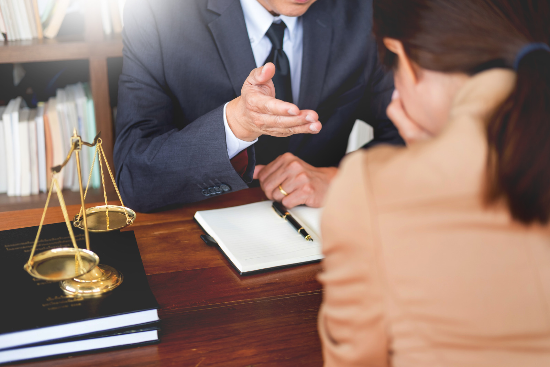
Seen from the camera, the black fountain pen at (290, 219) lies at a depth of 1.00 m.
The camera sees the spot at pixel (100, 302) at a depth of 0.76 m.
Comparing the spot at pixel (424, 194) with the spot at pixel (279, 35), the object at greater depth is the spot at pixel (279, 35).
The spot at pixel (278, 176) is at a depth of 1.13 m.
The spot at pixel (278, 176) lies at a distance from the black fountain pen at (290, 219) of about 0.14 m.
